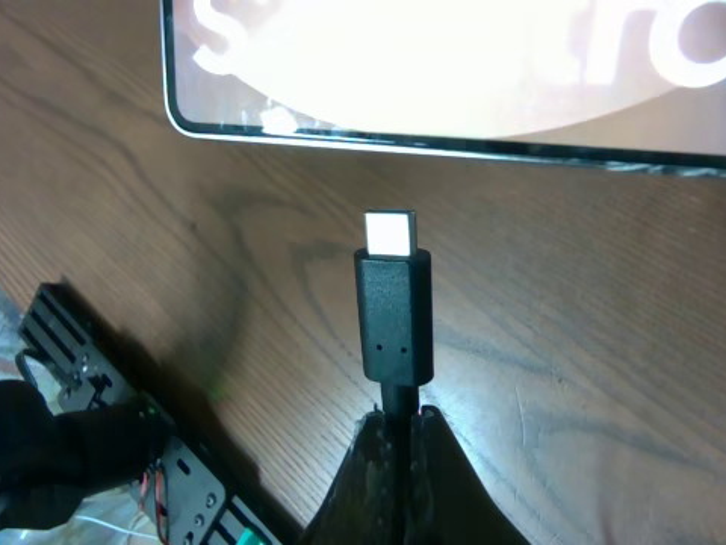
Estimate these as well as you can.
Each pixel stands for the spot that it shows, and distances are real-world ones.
distance from the point at (338, 355) to the point at (631, 412) is roughly 7.7 in
The depth of the point at (338, 355) exceeds that of the point at (493, 395) by 2.1 in.
From where the picture was taken, the point at (168, 273) is about 17.8 in away.
